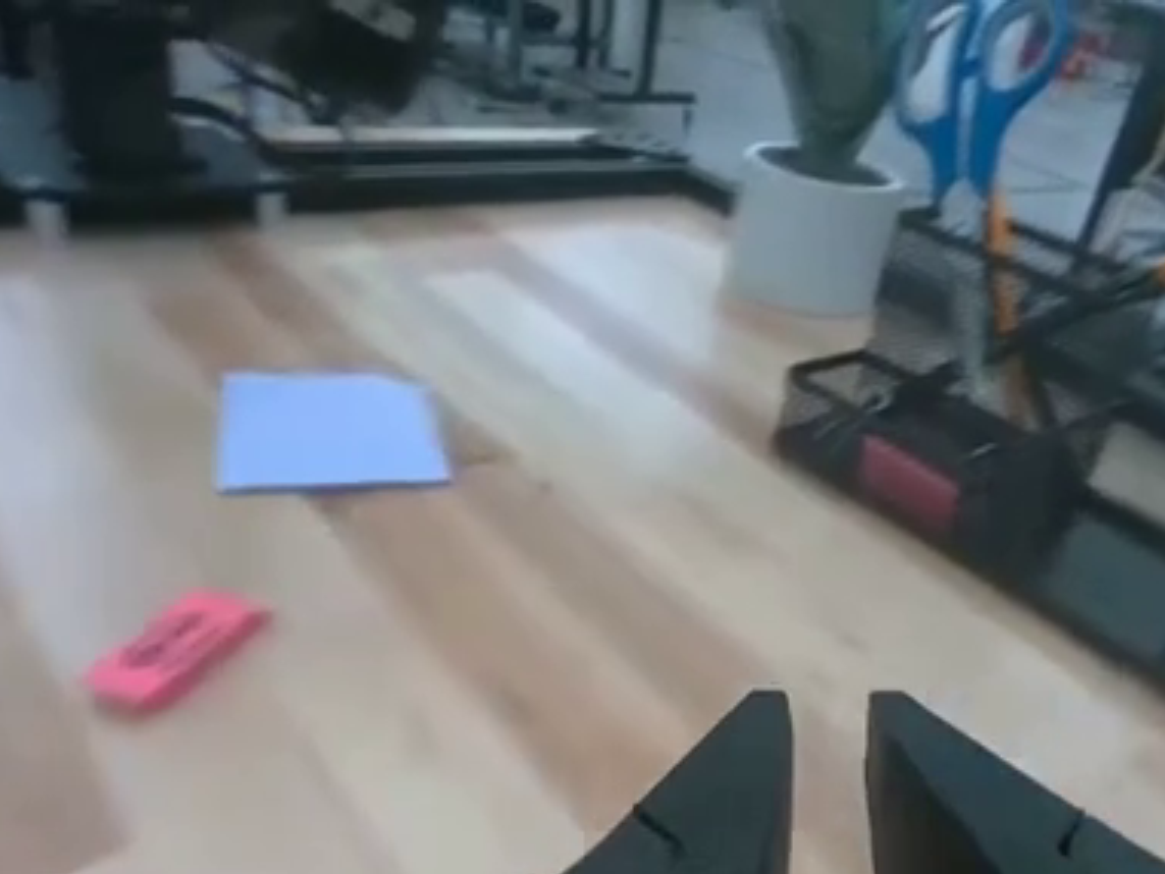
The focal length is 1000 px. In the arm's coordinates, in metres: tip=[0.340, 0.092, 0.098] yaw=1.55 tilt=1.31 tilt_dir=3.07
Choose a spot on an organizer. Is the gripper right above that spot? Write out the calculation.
Organizer: at (1068, 502)
Where the gripper would land: below the image
Gap right in the image ≈ 0.156 m
Gap up in the image ≈ 0.275 m
Image right, in the arm's axes = (cos(yaw), sin(yaw)) = (cos(1.55), sin(1.55)) = (0.021, 1.000)
Image up, in the arm's axes = (-sin(yaw), cos(yaw)) = (-1.000, 0.021)
Move = gap right × image right + gap up × image up = 0.156 × (0.021, 1.000) + 0.275 × (-1.000, 0.021) = (-0.272, 0.162) m
New position = tip + move = (0.340, 0.092) + (-0.272, 0.162) = (0.068, 0.254) m
Length of the move = √((-0.272)² + 0.162²) = 0.317 m
Lined up (within 0.02 m)? 0.317 ≥ 0.02, so no
